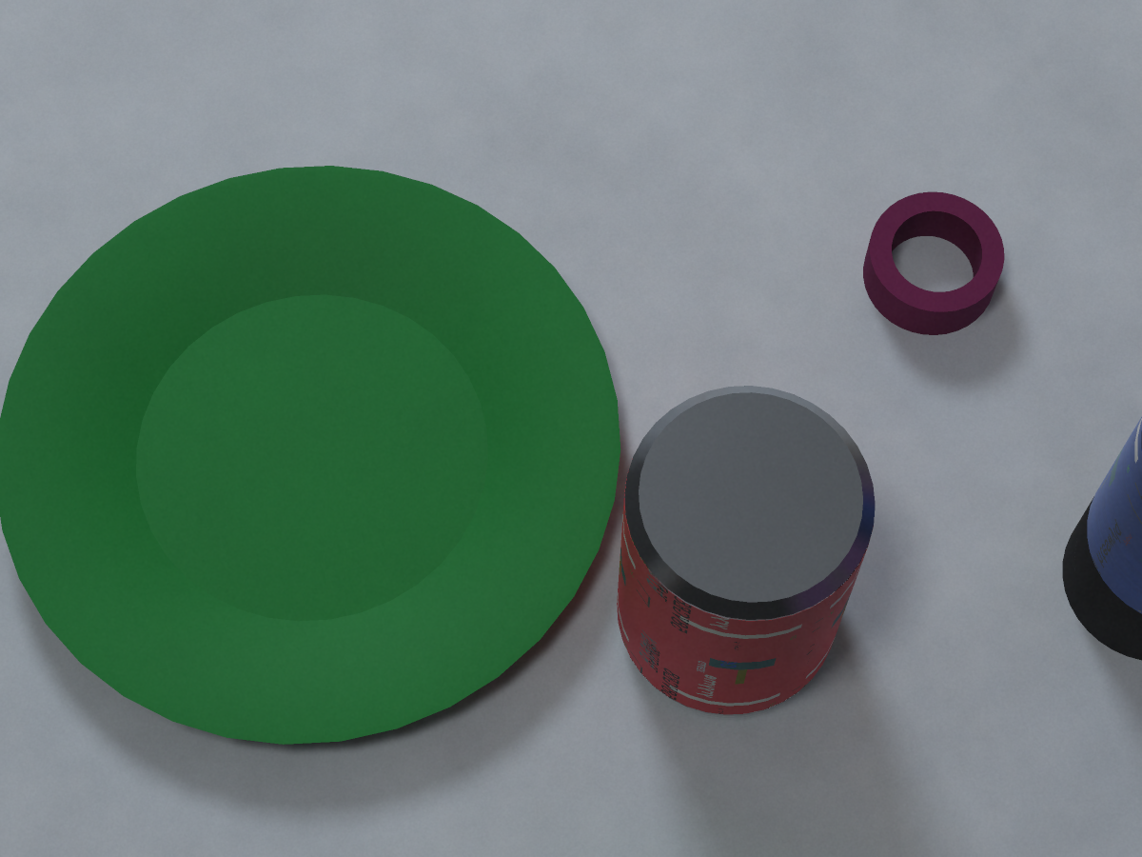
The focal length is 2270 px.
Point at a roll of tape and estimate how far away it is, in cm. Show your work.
Pixel: (950, 227)
Edges: (906, 328), (959, 196)
Size in pixels = sqrt((959 - 906)^2 + (328 - 196)^2) = 142 px
Physical size ≈ 5.1 cm
Depth = focal length * physical size / size in pixels = 2270 * 5.1 / 142 = 81.5 cm
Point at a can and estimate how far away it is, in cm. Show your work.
Pixel: (740, 547)
Edges: (621, 537), (861, 564)
Size in pixels = sqrt((861 - 621)^2 + (564 - 537)^2) = 242 px
Physical size ≈ 7.1 cm
Depth = focal length * physical size / size in pixels = 2270 * 7.1 / 242 = 66.6 cm
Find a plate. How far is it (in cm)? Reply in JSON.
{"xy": [307, 454], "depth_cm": 78.5}
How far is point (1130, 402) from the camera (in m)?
0.80
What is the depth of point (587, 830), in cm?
73.8
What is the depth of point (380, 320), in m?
0.81
